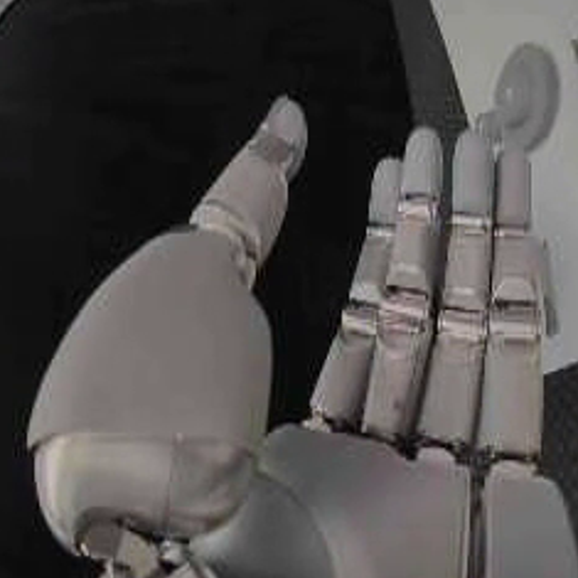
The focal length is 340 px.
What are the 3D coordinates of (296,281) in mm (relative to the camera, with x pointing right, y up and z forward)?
(16, 13, 766)

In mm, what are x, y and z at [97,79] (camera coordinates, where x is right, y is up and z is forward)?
(-643, 538, 926)

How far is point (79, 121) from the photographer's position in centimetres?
89.5

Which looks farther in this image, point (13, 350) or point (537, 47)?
point (13, 350)

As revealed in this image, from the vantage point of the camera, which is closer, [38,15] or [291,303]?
[291,303]

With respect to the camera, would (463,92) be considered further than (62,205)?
No

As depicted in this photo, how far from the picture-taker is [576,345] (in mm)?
142

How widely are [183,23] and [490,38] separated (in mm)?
1056

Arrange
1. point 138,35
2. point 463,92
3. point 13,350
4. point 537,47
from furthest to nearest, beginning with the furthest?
1. point 138,35
2. point 13,350
3. point 463,92
4. point 537,47

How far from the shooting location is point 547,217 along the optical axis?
0.537 feet

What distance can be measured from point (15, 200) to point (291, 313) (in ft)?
2.992

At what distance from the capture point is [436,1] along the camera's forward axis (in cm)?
27.6

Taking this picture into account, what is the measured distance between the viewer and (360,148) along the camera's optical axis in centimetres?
81.9

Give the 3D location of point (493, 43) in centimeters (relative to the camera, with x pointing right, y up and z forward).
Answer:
(15.1, 14.1, 19.3)

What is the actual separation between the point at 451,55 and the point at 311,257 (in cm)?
53.3

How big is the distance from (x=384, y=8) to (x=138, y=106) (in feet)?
2.682

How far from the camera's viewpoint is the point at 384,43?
34.86 inches

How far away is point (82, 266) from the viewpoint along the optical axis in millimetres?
800

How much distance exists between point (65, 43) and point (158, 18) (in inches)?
16.22

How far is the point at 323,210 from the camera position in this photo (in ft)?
2.605

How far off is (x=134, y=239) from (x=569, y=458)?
864 mm

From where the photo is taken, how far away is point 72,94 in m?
0.922

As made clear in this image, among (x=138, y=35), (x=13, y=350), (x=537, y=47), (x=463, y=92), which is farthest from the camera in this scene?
(x=138, y=35)
